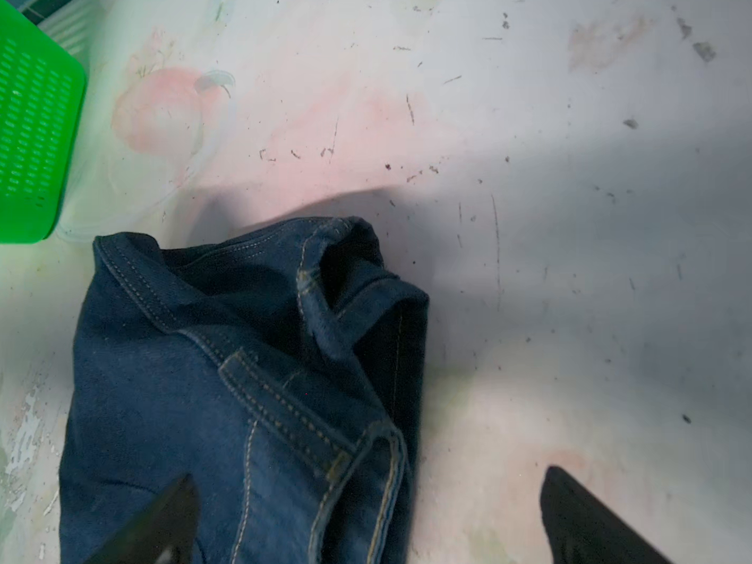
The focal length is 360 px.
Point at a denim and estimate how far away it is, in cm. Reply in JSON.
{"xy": [250, 347], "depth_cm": 14.7}
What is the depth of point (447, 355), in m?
0.167
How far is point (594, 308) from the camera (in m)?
0.142
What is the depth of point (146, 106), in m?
0.334
